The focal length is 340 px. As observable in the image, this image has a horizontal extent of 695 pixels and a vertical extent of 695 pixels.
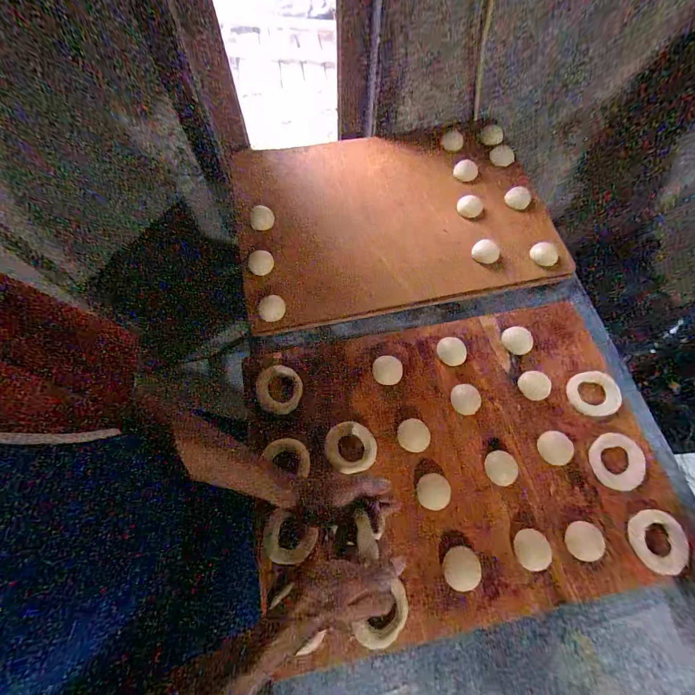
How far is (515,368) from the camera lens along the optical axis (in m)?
0.569

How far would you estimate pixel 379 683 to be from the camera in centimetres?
40.8

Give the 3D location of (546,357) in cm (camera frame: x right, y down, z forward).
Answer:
(33.7, 1.6, 57.5)

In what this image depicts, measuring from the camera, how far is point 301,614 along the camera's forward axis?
419 mm

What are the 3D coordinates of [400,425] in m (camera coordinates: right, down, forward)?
(0.082, 0.121, 0.524)

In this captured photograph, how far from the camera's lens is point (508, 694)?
403 millimetres

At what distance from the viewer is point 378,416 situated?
21.23 inches

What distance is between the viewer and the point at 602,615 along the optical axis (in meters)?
0.435

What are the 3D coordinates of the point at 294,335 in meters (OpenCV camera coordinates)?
(-0.089, -0.020, 0.572)

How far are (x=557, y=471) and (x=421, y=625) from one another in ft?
0.923

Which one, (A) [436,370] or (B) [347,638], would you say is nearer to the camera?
(B) [347,638]

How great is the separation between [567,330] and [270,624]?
0.625 meters

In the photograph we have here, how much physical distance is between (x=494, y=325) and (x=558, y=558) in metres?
0.354

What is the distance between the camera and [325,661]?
410mm

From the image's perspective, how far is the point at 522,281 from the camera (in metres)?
0.640

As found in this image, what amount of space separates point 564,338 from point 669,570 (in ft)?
1.129

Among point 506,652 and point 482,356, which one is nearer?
point 506,652

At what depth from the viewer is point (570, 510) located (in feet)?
1.566

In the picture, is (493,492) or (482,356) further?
(482,356)

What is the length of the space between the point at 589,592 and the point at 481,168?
0.732m

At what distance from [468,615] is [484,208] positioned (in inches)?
26.95
